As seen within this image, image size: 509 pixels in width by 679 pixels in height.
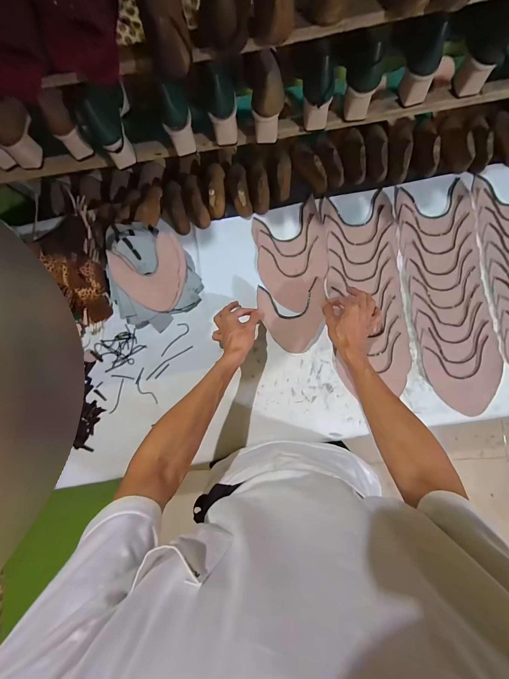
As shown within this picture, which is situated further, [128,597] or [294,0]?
[294,0]

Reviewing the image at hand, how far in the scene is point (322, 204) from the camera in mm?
690

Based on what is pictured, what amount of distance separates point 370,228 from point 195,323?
0.481m

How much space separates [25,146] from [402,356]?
93.9 cm

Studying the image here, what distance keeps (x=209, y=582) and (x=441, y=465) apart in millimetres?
296

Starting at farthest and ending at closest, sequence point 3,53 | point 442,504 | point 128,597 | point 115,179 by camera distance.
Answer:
point 115,179
point 3,53
point 442,504
point 128,597

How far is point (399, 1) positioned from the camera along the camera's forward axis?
15.64 inches

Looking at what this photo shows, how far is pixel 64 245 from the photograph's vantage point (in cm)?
69.4

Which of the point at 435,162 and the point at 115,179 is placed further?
the point at 115,179

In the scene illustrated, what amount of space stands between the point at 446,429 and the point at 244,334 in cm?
133.3

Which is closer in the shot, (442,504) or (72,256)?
(442,504)

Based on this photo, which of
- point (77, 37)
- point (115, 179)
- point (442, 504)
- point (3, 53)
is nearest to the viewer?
point (442, 504)

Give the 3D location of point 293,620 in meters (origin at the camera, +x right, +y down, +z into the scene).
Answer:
(0.026, 0.183, 0.183)

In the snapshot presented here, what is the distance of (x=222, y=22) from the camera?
14.84 inches

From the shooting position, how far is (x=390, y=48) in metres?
0.596

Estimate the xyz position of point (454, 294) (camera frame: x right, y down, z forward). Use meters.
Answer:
(0.460, -0.104, 0.648)

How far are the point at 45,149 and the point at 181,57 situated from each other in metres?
0.442

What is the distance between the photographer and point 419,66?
50.4 centimetres

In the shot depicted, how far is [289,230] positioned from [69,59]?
0.475 meters

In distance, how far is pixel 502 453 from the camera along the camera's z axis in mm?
1333

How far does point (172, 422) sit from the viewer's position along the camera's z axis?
1.351 ft

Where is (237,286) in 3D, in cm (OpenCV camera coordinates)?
(-4.4, -13.4, 71.0)

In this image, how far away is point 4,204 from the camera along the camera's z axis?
940 mm
